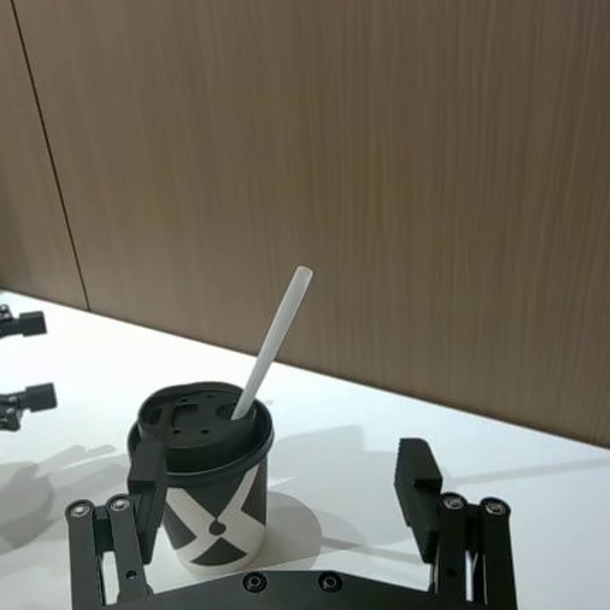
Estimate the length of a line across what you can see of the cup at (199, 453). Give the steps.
True size ~ 12.1 cm
Endpoints: (190, 568), (205, 381)
Size in pixels = sqrt((205 - 190)**2 + (568 - 381)**2) = 188 px
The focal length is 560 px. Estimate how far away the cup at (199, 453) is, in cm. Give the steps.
Depth = focal length * true size / size in pixels = 560 * 12.1 / 188 = 36.0 cm
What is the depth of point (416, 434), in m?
0.440
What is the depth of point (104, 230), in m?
0.677
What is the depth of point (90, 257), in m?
0.730
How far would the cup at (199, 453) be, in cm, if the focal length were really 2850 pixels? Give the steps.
Depth = focal length * true size / size in pixels = 2850 * 12.1 / 188 = 183.4 cm
